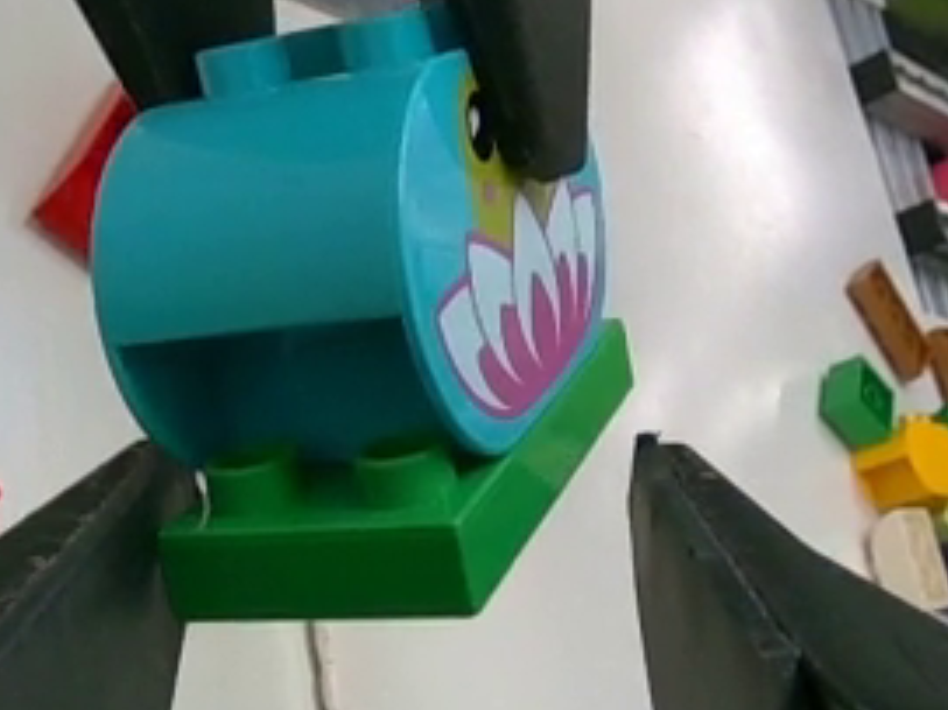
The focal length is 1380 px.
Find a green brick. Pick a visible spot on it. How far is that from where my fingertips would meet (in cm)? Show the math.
Where the fingertips would meet: at (409, 477), depth ~ 14.9 cm
Green brick: at (400, 533), depth ~ 12.0 cm
Ahead = object depth - fingertip depth = 12.0 - 14.9 = -2.9 cm
Right of the fingertips ~ 0.0 cm
Down from the fingertips ~ 0.1 cm
Total distance = sqrt(ahead**2 + right**2 + down**2) = sqrt((-2.9)**2 + 0.0**2 + 0.1**2) = 2.9 cm
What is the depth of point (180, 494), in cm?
14.0
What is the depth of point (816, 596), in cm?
9.8
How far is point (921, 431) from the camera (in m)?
0.681
